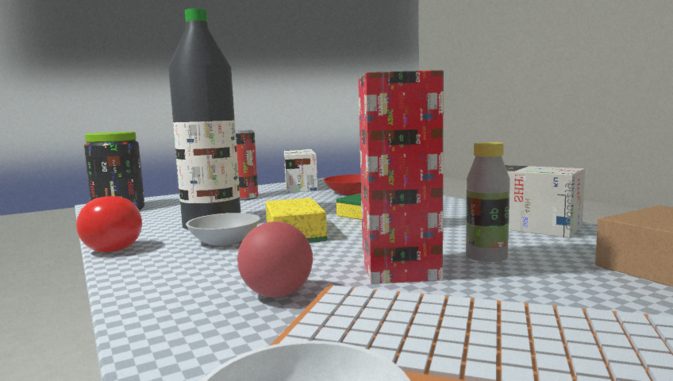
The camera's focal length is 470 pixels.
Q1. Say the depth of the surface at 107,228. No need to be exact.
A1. 22 inches

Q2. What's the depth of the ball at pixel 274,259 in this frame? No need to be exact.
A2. 15 inches

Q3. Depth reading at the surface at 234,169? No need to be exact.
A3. 27 inches

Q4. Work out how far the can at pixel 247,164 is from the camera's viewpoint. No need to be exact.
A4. 35 inches

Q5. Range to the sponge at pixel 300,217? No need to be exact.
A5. 23 inches

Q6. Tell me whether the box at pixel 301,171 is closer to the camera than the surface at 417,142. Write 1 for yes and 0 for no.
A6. 0

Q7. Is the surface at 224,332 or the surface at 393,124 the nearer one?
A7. the surface at 224,332

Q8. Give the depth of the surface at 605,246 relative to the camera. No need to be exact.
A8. 18 inches

